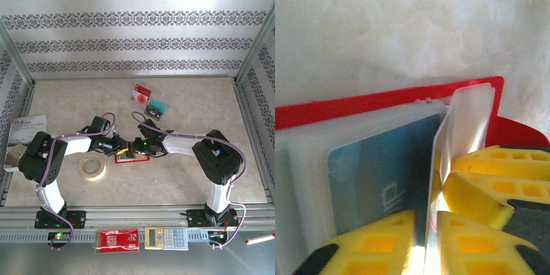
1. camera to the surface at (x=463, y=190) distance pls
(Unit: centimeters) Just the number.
10.8
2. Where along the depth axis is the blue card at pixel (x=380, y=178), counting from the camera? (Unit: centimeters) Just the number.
7.8
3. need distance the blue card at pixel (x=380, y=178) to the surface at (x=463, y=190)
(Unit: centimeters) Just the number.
4.9
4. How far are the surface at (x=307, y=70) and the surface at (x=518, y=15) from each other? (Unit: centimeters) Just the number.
14.3
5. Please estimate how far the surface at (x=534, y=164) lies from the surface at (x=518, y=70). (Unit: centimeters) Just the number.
8.7
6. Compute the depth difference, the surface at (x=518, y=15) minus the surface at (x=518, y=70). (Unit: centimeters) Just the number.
-2.7
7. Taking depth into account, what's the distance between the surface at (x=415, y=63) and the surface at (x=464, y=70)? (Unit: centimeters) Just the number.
3.9
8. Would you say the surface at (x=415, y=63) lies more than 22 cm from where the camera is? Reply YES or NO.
NO.
